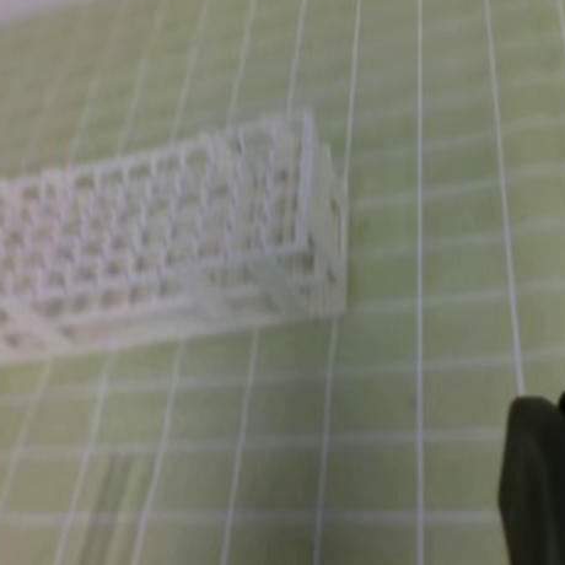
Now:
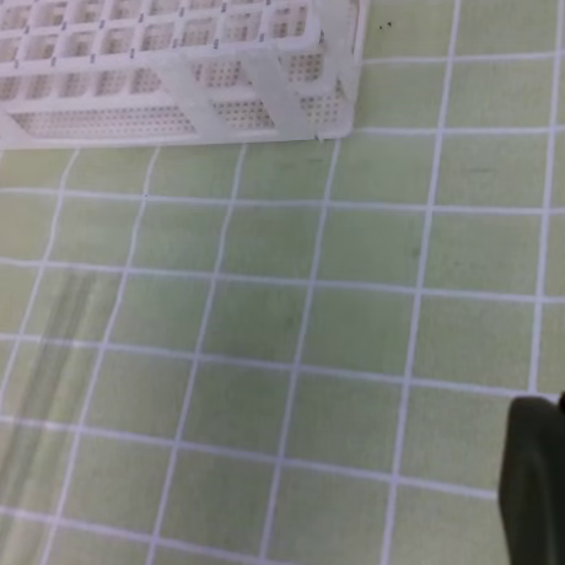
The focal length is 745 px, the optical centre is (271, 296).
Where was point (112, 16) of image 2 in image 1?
[141, 244]
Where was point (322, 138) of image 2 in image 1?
[321, 317]
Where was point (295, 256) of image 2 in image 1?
[309, 417]
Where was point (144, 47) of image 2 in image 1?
[168, 263]
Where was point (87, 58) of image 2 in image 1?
[123, 277]
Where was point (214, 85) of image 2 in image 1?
[227, 286]
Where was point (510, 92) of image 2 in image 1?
[472, 266]
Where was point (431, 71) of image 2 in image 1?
[406, 257]
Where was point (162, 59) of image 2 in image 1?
[183, 271]
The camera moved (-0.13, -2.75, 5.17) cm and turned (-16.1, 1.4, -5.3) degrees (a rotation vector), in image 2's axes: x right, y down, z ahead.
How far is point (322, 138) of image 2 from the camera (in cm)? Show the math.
Match in image 1: (321, 317)
Lens distortion: small
Corrected for the turn = (321, 317) rotated by (16.1, -1.4, 5.3) degrees = (312, 108)
Disparity in y = 108 − 138 = -30 px
Pixels from centre = 108 − 296 = -188 px
Depth = (focal length × move down − pixels from centre × move ahead) ÷ disparity = (745 × (-2.75) − (-188) × 5.17) ÷ (-30) = (-2048.75 − (-971.96)) ÷ (-30) = -1076.79 ÷ (-30) = 35.9 cm
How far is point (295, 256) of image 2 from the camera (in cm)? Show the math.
Match in image 1: (309, 417)
Lens distortion: small
Corrected for the turn = (309, 417) rotated by (16.1, -1.4, 5.3) degrees = (289, 209)
Disparity in y = 209 − 256 = -47 px
Pixels from centre = 209 − 296 = -87 px
Depth = (focal length × move down − pixels from centre × move ahead) ÷ disparity = (745 × (-2.75) − (-87) × 5.17) ÷ (-47) = (-2048.75 − (-449.79)) ÷ (-47) = -1598.96 ÷ (-47) = 34.0 cm
